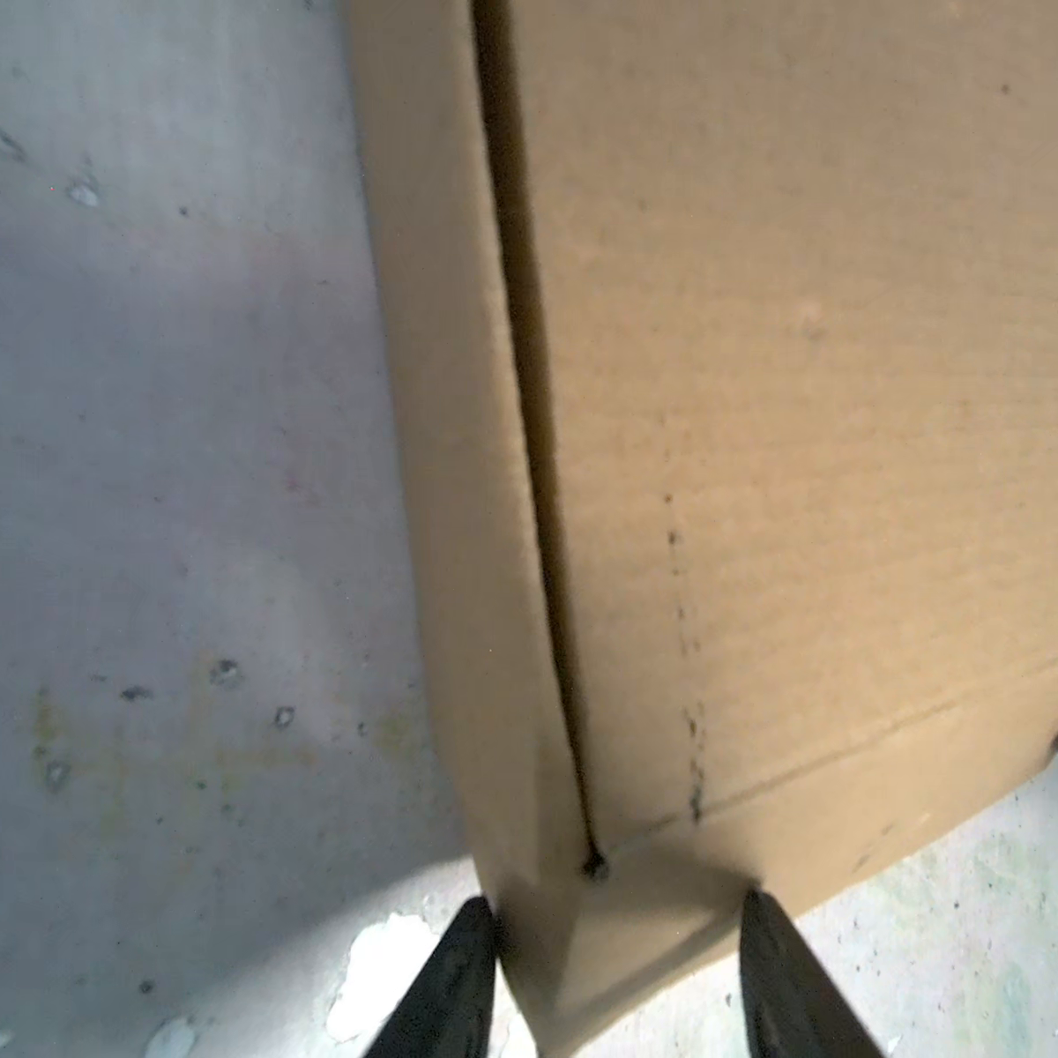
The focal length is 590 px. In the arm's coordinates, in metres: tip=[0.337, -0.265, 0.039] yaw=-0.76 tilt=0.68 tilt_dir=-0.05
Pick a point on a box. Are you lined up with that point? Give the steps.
Box: pixel (774, 270)
Where the gripper would land if it went straight down: (607, 923)
Gap right in the picture: about 0.009 m
Gap up in the picture: about 0.087 m
Picture right, in the arm's axes = (cos(yaw), sin(yaw)) = (cos(-0.76), sin(-0.76)) = (0.725, -0.689)
Picture up, in the arm's axes = (-sin(yaw), cos(yaw)) = (0.689, 0.725)
Move = gap right * picture right + gap up * picture up = 0.009 * (0.725, -0.689) + 0.087 * (0.689, 0.725) = (0.066, 0.057) m
Target = tip + move = (0.337, -0.265) + (0.066, 0.057) = (0.403, -0.208) m
Length of the move = sqrt(0.066^2 + 0.057^2) = 0.087 m
Lined up (within 0.02 m)? 0.087 >= 0.02, so no
